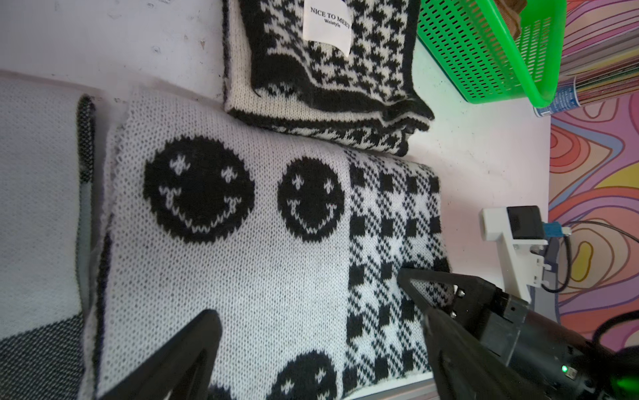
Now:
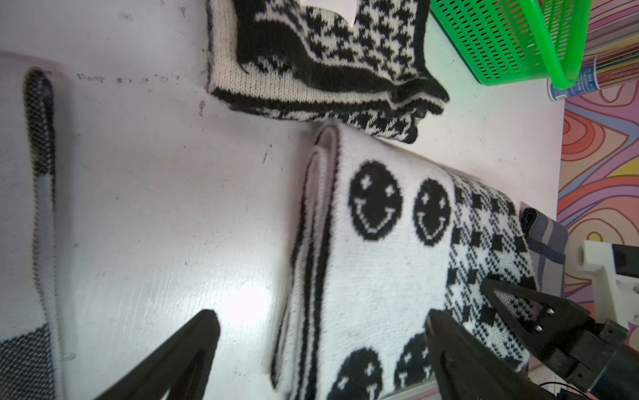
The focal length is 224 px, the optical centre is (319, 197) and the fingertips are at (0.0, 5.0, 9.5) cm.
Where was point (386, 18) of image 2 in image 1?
[378, 48]
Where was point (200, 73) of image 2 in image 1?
[216, 95]
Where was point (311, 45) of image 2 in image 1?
[312, 72]
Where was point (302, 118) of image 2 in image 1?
[305, 133]
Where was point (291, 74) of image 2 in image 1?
[296, 96]
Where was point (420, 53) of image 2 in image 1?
[408, 77]
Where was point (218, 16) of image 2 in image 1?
[235, 49]
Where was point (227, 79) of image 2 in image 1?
[242, 101]
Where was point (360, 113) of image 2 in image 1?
[355, 130]
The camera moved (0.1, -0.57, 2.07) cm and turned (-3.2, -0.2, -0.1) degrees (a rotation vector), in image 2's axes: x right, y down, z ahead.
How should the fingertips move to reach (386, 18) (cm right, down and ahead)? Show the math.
Match in image 1: (378, 48)
Lens distortion: small
Without the rotation = (378, 48) rotated by (3.2, 0.2, 0.1) degrees = (382, 29)
Shift in y = 29 − 18 = 11 px
Pixels from centre = 29 − 197 = -168 px
Depth = (focal length × move down − pixels from centre × move ahead) ÷ shift = (224 × (-0.57) − (-168) × 2.07) ÷ 11 = (-127.68 − (-347.76)) ÷ 11 = 220.08 ÷ 11 = 20.0 cm
Right of the camera ≈ 6.0 cm
Down from the camera ≈ -15.0 cm
From the fingertips = (right, down, depth) − fingertips = (6.0, -15.0, 20.0) − (0.0, 5.0, 9.5) = (6.0, -20.0, 10.5) cm
Is that point where the fingertips would close? no
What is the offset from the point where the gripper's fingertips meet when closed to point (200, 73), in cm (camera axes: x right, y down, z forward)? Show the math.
Match in image 1: (216, 95)
Lens distortion: small
Without the rotation = (216, 95) rotated by (3.2, 0.2, 0.1) degrees = (214, 79)
Shift in x = 214 − 200 = 14 px
Pixels from centre = 214 − 319 = -105 px
Depth = (focal length × move right − pixels from centre × move ahead) ÷ shift = (224 × 0.1 − (-105) × 2.07) ÷ 14 = (22.4 − (-217.35)) ÷ 14 = 239.75 ÷ 14 = 17.1 cm
Right of the camera ≈ -9.2 cm
Down from the camera ≈ -8.9 cm
From the fingertips = (right, down, depth) − fingertips = (-9.2, -8.9, 17.1) − (0.0, 5.0, 9.5) = (-9.2, -13.9, 7.6) cm
Is that point where the fingertips would close? no
